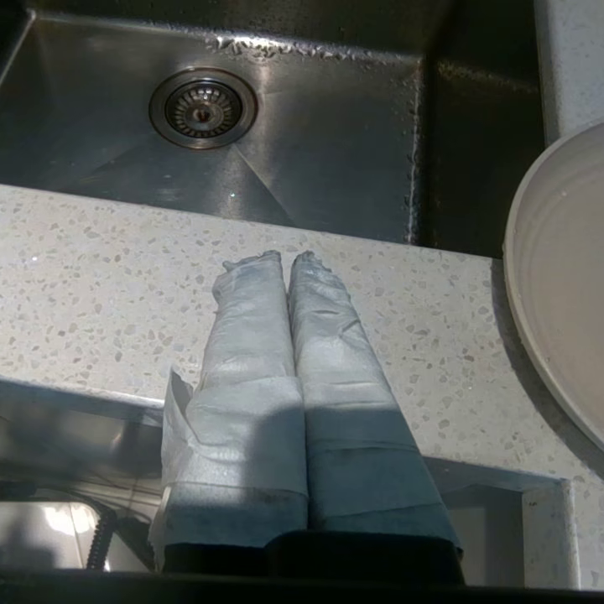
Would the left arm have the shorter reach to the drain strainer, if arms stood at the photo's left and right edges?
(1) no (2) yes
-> 2
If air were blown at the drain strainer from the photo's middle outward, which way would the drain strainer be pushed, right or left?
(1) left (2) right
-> 1
